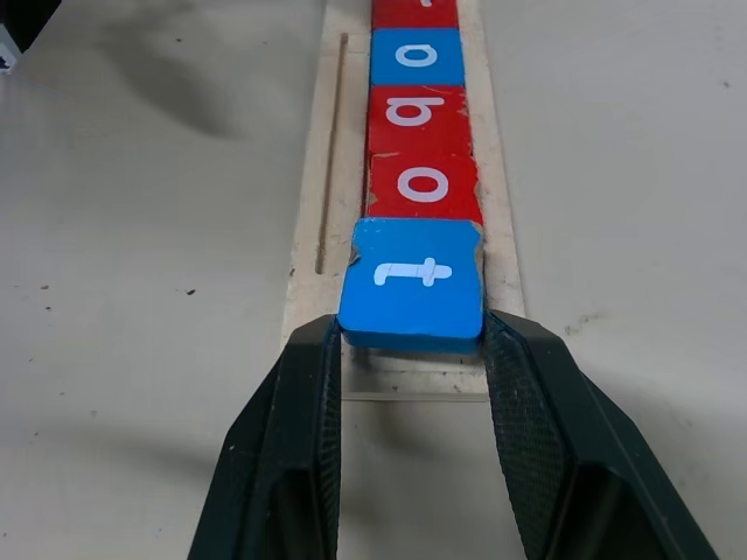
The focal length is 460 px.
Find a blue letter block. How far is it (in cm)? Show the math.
Location: (413, 279)
Endpoints: (345, 281), (481, 288)
Apparent span = sqrt((481 - 345)^2 + (288 - 281)^2) = 136 px
Physical span: about 2.8 cm
Depth = focal length * physical span / apparent span = 460 * 2.8 / 136 = 9.5 cm
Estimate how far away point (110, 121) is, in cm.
16.0
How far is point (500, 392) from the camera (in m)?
0.086
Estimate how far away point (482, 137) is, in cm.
14.2
